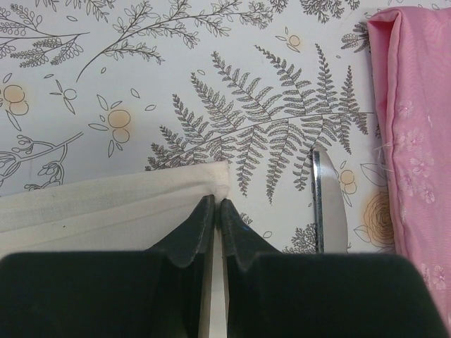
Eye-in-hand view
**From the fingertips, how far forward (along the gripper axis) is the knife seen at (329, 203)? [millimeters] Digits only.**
22

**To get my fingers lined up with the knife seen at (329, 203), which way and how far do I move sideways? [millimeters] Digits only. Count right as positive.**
76

